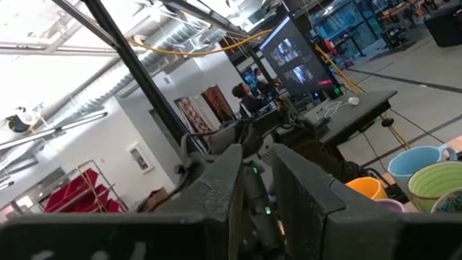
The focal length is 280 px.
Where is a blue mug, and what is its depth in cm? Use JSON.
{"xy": [420, 156], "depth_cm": 49.1}
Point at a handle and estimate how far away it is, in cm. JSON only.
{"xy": [441, 149], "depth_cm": 47.0}
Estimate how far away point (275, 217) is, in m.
0.376
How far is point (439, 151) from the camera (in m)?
0.459
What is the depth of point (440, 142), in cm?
235.0
